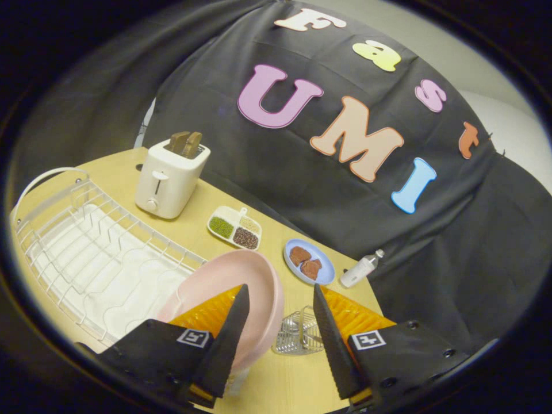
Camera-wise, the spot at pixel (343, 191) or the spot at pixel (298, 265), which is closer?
the spot at pixel (298, 265)
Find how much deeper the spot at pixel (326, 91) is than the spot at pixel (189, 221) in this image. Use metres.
0.096 m
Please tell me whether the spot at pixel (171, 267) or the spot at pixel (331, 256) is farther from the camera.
the spot at pixel (331, 256)
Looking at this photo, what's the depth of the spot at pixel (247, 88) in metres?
0.614 m
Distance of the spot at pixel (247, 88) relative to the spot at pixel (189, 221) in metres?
0.618 m
